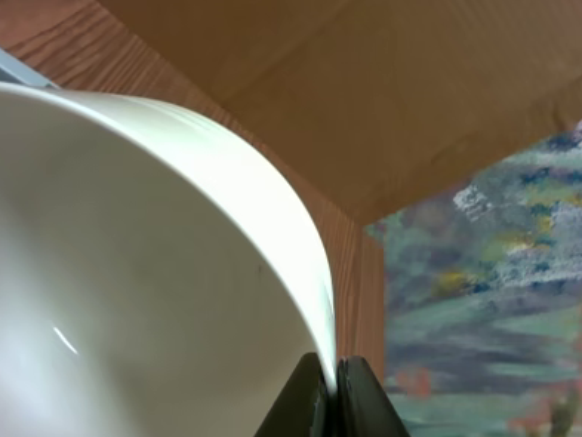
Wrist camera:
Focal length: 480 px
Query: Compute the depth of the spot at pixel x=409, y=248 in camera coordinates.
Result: approximately 56.8 cm
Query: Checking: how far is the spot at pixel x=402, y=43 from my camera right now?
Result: approximately 38.9 cm
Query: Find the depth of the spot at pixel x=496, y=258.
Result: approximately 55.7 cm
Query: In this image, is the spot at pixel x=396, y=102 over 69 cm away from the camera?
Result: no
